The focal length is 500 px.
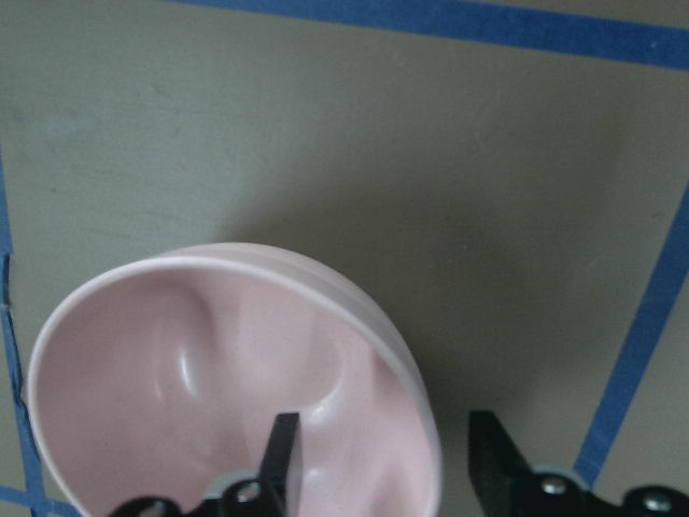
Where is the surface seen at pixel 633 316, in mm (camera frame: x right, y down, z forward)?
(92, 18, 160)

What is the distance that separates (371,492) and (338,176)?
0.101 meters

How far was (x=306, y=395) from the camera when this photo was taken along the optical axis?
0.190 metres

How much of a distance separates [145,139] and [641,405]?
19.1 cm

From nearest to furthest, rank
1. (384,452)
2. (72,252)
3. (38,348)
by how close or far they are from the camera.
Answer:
(38,348) < (384,452) < (72,252)

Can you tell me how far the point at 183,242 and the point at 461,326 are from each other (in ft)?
0.336

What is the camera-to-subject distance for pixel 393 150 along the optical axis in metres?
0.155

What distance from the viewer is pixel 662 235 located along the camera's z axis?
5.90 inches

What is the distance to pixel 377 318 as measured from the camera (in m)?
0.146

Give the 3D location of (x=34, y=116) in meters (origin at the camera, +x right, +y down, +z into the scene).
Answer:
(-0.107, -0.050, 0.172)

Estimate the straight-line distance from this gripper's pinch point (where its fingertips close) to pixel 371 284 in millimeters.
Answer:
51

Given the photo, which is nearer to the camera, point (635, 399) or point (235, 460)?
point (635, 399)

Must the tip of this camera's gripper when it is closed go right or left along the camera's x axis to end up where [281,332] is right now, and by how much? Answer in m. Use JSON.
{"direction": "left", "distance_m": 0.036}

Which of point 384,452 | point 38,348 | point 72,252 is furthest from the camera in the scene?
point 72,252

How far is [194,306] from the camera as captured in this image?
18.7 centimetres

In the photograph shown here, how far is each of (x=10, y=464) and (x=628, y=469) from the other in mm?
272

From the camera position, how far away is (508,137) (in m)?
0.148

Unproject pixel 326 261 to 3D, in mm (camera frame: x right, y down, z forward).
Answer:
(-7, 0, 172)

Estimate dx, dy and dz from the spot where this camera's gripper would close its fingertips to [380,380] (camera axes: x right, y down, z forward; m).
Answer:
(0.000, -0.017, 0.009)

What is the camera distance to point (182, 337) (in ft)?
0.620

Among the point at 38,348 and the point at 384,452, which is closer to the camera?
the point at 38,348

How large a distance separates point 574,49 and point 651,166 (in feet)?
0.133

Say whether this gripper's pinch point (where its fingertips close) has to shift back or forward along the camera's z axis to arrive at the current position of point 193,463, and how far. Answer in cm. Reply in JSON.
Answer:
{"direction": "forward", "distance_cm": 2.5}

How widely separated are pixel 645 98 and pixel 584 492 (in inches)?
4.12

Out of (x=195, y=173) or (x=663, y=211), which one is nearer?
(x=663, y=211)

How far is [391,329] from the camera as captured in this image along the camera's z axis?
0.533ft

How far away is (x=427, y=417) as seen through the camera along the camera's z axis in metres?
0.123
